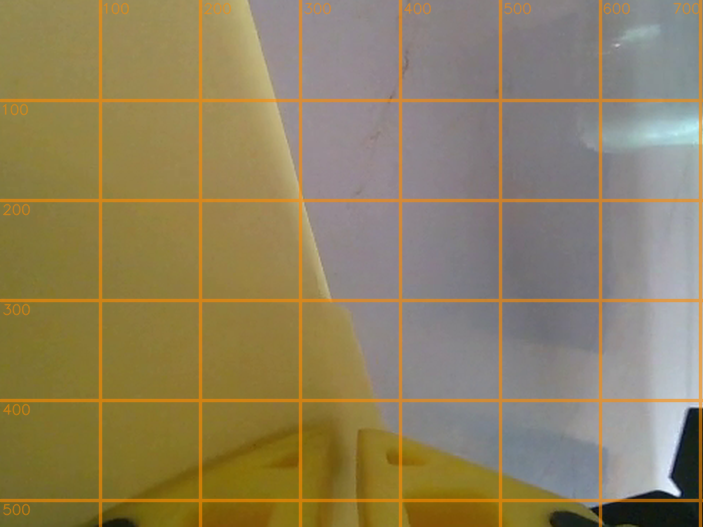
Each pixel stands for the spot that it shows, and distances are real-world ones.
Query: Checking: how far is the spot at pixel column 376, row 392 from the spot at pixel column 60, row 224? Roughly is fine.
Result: Around 0.07 m
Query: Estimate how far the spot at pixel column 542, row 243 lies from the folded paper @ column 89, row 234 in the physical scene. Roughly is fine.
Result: Around 0.15 m
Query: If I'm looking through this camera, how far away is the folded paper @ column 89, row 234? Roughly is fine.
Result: Around 0.07 m
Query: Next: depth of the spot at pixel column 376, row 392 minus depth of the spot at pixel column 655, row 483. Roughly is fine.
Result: Around -0.24 m
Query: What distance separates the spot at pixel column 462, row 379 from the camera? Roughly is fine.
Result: Around 0.15 m
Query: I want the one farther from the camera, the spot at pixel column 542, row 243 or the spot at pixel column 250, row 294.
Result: The spot at pixel column 542, row 243
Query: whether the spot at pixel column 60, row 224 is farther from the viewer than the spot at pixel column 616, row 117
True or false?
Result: False
